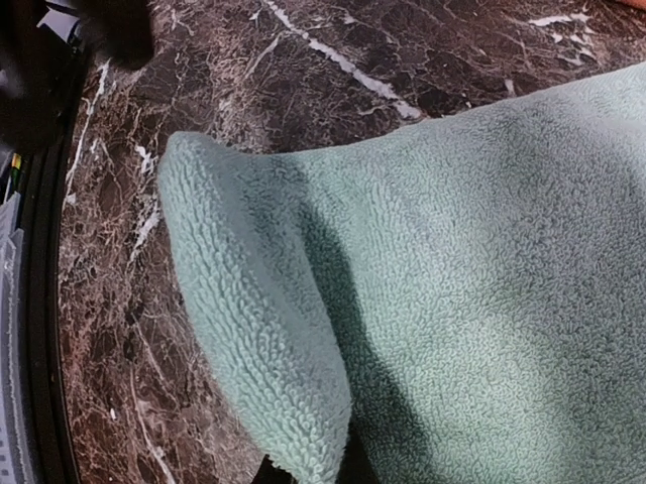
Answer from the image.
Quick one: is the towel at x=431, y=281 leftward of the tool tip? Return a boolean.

false

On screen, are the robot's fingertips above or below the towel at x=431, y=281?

In the frame, the robot's fingertips are below the towel at x=431, y=281.

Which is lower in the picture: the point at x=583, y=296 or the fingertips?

In the picture, the fingertips appear lower than the point at x=583, y=296.

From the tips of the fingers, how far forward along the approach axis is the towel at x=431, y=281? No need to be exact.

Approx. 1 centimetre.

